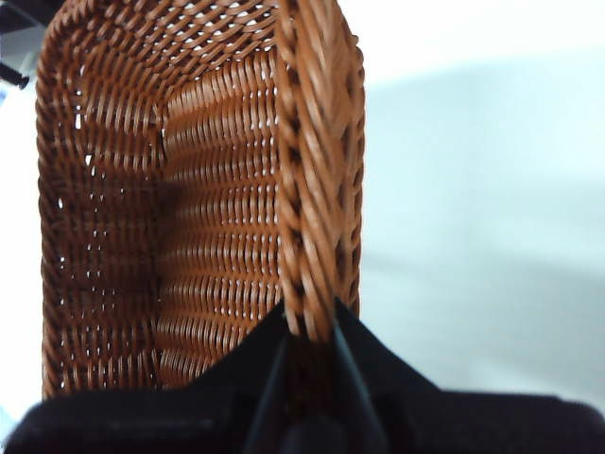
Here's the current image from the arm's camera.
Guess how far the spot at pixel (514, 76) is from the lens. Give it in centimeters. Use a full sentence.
In this image, the depth of the spot at pixel (514, 76) is roughly 30 cm.
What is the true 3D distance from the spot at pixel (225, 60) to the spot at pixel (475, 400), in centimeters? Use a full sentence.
The spot at pixel (225, 60) and the spot at pixel (475, 400) sit about 20 cm from each other.
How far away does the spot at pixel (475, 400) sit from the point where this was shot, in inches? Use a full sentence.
The camera is separated from the spot at pixel (475, 400) by 2 in.
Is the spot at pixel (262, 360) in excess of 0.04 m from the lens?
Yep.
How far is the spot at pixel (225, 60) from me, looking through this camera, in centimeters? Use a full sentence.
The spot at pixel (225, 60) is at a depth of 22 cm.
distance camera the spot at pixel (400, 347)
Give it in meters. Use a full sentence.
In camera coordinates, the spot at pixel (400, 347) has a depth of 0.28 m.
